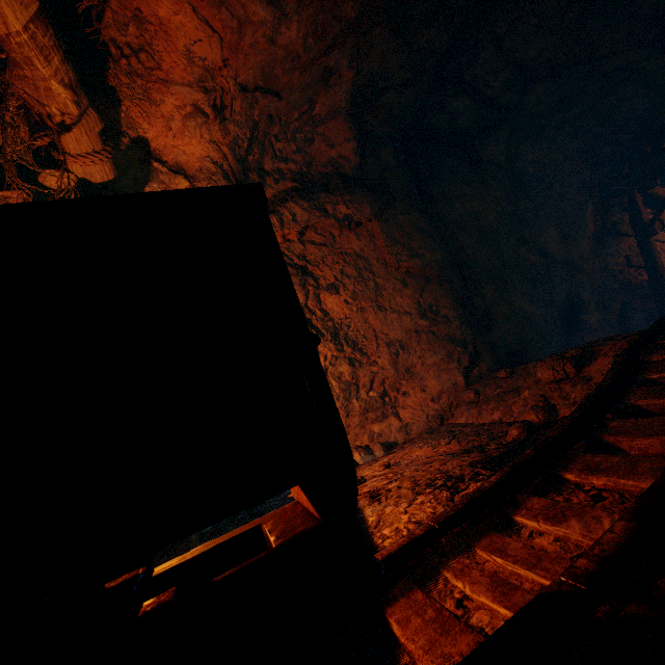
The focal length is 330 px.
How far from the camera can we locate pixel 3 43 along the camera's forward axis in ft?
6.99

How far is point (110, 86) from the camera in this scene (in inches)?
126

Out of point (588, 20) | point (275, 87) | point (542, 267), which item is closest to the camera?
point (275, 87)

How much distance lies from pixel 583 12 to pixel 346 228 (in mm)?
4094

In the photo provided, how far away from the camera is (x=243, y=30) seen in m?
3.22

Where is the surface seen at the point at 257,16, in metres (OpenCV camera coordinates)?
(-0.72, -3.02, 3.18)

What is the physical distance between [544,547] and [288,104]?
497 cm

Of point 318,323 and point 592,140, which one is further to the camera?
point 592,140

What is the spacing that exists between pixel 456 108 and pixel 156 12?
185 inches

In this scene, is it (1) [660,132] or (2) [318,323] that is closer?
(2) [318,323]

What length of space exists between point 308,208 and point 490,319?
314 cm

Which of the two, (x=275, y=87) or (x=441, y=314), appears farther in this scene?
(x=441, y=314)

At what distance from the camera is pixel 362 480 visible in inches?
114

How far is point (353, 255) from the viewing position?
15.6ft

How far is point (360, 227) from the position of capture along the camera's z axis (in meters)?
4.82

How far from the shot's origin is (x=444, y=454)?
3.02 meters

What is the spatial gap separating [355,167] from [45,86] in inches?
140

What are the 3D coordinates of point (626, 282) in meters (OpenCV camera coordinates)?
(6.06, -1.04, 6.86)

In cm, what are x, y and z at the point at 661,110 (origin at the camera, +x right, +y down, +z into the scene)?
(575, -388, 581)

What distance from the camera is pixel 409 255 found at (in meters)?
4.96

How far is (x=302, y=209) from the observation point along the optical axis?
4707 mm

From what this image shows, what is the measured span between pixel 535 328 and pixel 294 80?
5.20 metres

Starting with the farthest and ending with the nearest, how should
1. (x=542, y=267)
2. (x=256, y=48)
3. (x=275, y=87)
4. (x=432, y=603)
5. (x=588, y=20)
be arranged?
(x=542, y=267) → (x=588, y=20) → (x=275, y=87) → (x=256, y=48) → (x=432, y=603)
